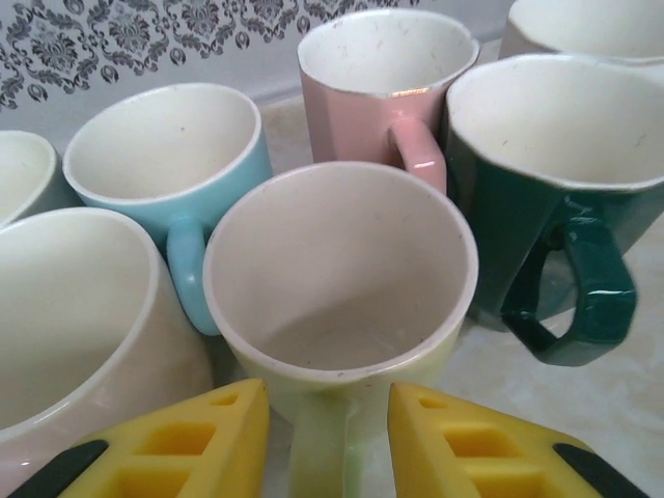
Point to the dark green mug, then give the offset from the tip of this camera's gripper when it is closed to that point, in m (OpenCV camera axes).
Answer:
[519, 208], offset (0.062, -0.049, 0.038)

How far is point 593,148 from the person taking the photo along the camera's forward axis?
16.7 centimetres

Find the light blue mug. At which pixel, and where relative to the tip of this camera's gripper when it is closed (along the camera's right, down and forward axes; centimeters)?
(156,156), offset (-8.4, -8.2, 10.6)

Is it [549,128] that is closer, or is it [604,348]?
[604,348]

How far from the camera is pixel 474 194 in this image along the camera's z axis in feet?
0.47

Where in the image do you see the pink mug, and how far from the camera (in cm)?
(363, 104), 16.3 cm

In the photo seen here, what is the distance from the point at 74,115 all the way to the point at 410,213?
351 millimetres

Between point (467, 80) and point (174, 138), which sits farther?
point (174, 138)

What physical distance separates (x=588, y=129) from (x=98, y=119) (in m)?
0.21

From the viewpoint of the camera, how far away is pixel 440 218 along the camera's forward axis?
0.429 ft

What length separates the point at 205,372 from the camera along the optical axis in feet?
0.56

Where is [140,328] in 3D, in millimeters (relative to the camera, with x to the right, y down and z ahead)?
(-52, 21, 113)

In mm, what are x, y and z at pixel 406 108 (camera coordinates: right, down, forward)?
(32, -57, 160)

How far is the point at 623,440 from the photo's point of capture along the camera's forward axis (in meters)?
0.17

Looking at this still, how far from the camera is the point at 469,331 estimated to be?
21.4cm

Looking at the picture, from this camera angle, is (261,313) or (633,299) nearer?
(633,299)

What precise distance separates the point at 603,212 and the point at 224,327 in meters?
0.12

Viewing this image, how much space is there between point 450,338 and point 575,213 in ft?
0.19

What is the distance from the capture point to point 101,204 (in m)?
0.15

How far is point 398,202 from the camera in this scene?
0.14 m

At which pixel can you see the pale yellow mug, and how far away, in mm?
(342, 280), 177 mm
